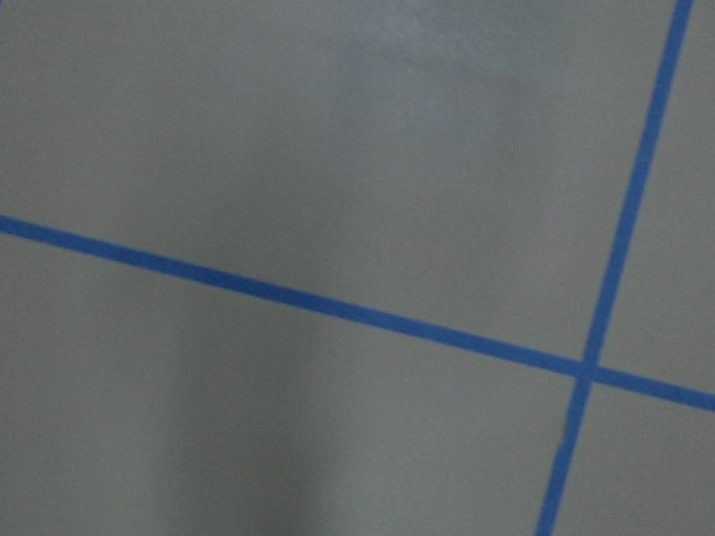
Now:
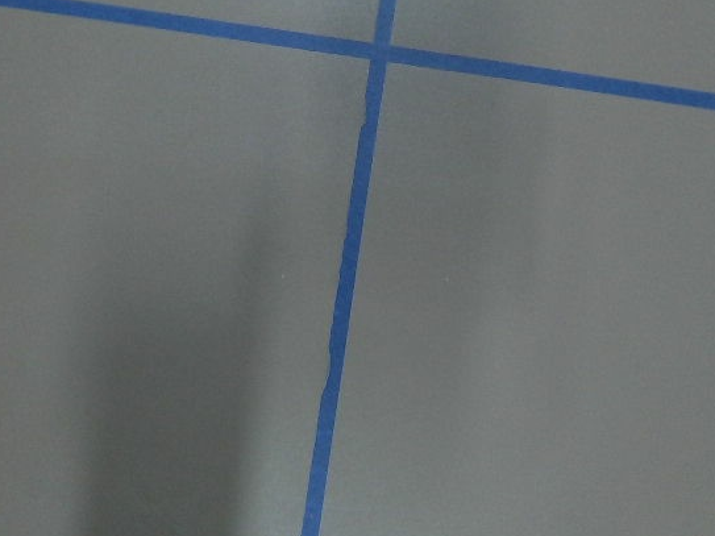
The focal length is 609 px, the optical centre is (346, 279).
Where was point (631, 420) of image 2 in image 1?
out of view
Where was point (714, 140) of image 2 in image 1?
out of view
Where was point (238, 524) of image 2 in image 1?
out of view
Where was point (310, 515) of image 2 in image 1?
out of view
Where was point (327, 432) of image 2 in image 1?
out of view
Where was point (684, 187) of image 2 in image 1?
out of view
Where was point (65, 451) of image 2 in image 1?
out of view
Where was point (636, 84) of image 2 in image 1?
out of view
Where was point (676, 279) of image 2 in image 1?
out of view
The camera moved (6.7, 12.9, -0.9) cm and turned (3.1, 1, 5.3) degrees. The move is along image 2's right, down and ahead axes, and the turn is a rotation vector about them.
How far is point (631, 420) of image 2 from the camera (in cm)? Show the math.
In image 1: out of view, so can't triangulate
Depth by eye ≈ 36.2 cm
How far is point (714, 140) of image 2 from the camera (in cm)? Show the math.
In image 1: out of view, so can't triangulate
Depth by eye ≈ 37.1 cm
